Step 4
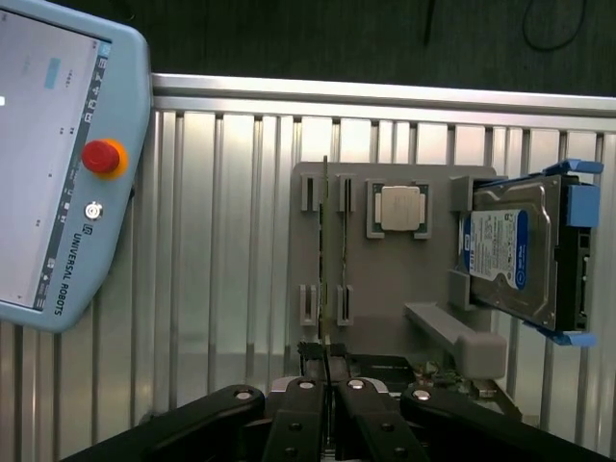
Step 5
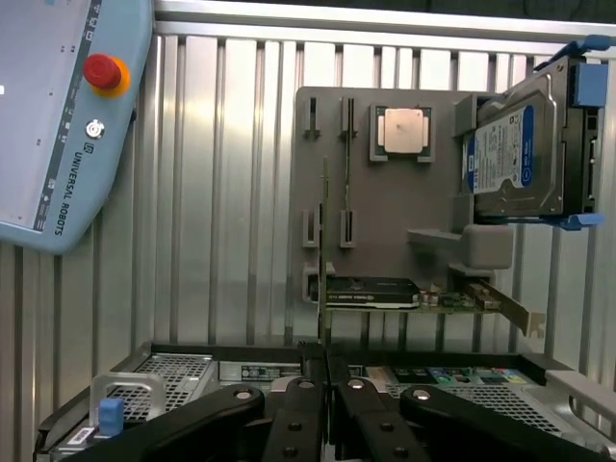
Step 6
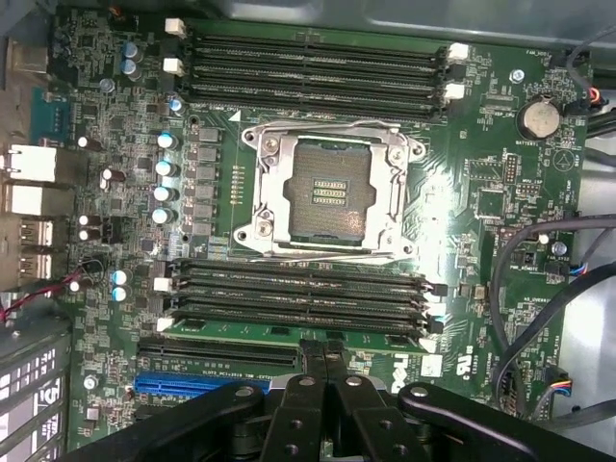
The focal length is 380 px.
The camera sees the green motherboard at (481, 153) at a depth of 215 mm.
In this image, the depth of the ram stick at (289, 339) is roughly 195 mm.
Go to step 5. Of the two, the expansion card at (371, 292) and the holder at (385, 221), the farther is the holder.
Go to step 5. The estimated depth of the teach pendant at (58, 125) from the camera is 348 mm.
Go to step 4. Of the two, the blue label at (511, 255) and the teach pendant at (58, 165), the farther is the teach pendant.
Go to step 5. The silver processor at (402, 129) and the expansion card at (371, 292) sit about 163 mm from each other.
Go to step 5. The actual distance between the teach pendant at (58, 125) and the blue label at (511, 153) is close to 396 mm.
